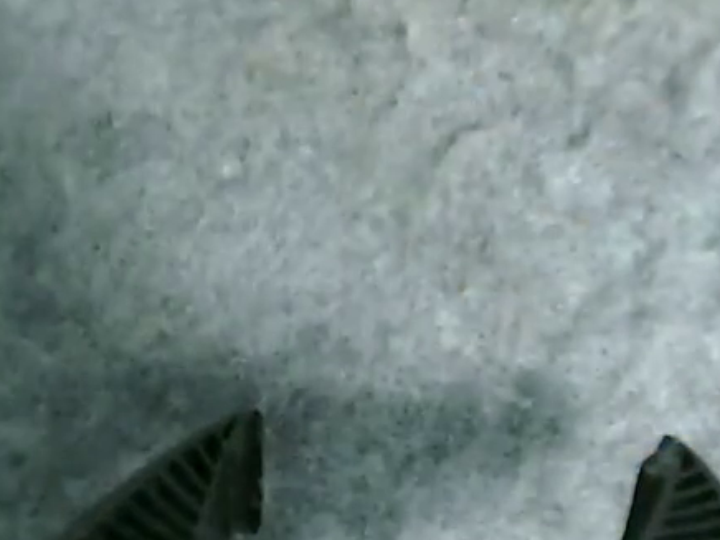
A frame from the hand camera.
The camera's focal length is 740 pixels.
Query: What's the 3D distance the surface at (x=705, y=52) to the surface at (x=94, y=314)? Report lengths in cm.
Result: 13 centimetres
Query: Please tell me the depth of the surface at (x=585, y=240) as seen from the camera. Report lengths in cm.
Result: 15 centimetres
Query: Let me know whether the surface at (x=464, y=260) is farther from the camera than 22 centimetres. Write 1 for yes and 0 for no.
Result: 0
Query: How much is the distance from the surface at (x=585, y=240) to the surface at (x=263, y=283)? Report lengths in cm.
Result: 6 centimetres
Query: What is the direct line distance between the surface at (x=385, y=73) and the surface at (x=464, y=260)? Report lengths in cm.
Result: 4 centimetres
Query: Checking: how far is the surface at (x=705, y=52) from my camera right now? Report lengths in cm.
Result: 16 centimetres
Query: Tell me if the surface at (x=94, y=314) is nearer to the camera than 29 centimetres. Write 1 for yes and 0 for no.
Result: 1
